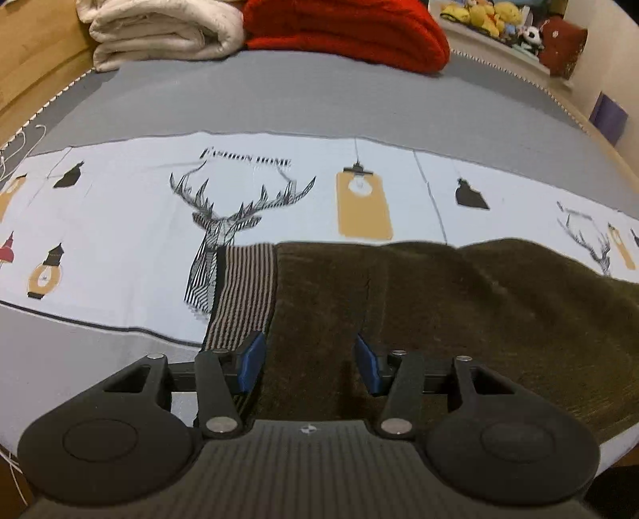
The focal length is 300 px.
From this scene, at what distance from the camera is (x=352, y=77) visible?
0.595 meters

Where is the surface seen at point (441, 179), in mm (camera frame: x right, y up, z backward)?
(188, 126, -383)

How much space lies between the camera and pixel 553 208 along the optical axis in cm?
38.7

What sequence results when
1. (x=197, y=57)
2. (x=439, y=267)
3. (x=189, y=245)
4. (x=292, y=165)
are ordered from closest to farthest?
(x=439, y=267), (x=189, y=245), (x=292, y=165), (x=197, y=57)

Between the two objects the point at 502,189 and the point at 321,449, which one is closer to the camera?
the point at 321,449

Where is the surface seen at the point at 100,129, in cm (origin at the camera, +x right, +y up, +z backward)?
(-41.0, 27.2, -43.2)

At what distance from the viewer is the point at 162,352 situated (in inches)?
8.68

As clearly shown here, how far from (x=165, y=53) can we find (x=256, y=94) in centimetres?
46.0

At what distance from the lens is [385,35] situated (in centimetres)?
60.6

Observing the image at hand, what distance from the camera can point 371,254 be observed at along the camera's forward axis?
0.776 ft

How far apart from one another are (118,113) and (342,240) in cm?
54.4

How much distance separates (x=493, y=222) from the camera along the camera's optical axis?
1.123 feet

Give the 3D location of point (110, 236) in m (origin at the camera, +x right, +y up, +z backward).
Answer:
(-0.227, 0.036, -0.287)

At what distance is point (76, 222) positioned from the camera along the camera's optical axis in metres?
0.296

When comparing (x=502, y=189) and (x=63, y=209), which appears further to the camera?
(x=502, y=189)

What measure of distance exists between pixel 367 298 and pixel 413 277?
4.6cm

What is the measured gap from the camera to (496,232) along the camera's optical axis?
1.083 feet

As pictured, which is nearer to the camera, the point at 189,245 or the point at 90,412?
the point at 90,412

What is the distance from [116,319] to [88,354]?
0.147 feet

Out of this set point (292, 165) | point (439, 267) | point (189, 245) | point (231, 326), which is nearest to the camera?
point (231, 326)

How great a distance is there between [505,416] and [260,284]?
0.168 meters

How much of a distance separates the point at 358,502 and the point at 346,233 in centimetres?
28.0

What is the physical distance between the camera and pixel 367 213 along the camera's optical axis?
328 mm
